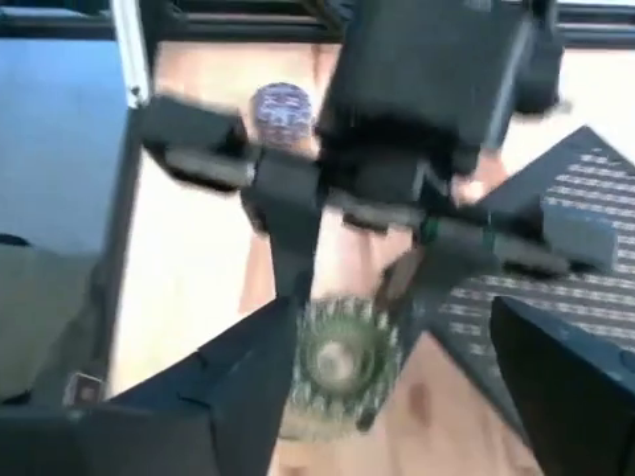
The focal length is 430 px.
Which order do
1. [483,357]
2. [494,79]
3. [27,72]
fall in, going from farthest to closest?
[27,72] → [483,357] → [494,79]

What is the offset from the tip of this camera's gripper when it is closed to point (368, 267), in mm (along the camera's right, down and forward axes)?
(27, 9, 299)

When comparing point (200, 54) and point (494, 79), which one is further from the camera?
point (200, 54)

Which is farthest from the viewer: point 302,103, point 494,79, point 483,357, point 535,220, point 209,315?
point 302,103

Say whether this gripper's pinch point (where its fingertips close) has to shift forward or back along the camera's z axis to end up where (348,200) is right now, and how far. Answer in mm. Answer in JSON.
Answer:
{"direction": "forward", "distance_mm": 64}

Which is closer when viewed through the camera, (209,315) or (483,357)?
(483,357)

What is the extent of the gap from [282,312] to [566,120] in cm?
53.0

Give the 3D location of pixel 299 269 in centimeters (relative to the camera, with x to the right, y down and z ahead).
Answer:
(-0.6, 1.2, 16.7)

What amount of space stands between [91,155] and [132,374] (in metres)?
1.245

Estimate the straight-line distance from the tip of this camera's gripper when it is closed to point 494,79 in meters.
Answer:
0.068

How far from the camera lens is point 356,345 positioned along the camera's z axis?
154 millimetres

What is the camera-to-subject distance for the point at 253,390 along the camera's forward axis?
0.074 meters

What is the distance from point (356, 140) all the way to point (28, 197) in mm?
1500

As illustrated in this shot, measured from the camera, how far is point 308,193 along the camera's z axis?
16.4 cm

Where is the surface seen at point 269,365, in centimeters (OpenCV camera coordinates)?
(-0.9, 2.4, 8.3)

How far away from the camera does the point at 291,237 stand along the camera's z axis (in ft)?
0.540

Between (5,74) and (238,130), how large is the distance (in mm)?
1825

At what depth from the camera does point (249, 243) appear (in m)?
0.419

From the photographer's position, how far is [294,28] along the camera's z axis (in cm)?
53.9

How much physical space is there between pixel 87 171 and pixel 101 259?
3.655ft

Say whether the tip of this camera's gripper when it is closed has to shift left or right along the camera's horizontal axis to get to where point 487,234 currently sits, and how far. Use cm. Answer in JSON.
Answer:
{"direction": "right", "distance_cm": 4.5}

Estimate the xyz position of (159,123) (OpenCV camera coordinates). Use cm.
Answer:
(-5.6, -4.1, 16.1)

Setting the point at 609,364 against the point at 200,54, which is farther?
the point at 200,54

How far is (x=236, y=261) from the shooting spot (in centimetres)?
41.1

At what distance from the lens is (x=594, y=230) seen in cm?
15.7

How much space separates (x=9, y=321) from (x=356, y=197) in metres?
0.439

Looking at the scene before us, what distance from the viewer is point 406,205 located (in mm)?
164
